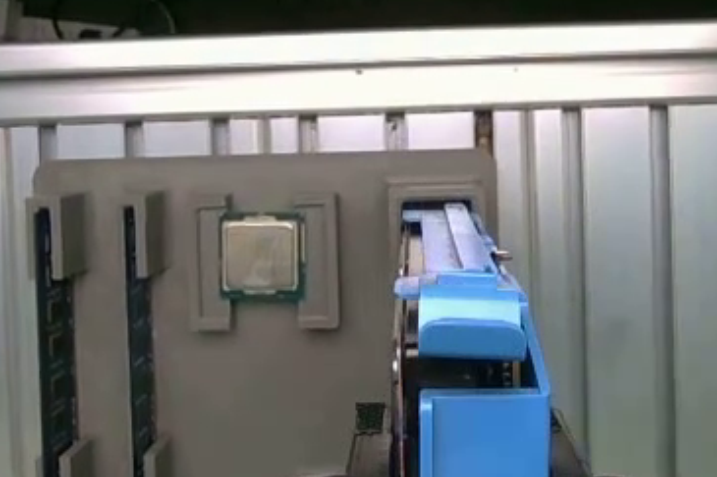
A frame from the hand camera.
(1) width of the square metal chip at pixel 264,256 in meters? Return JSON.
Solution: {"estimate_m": 0.034}
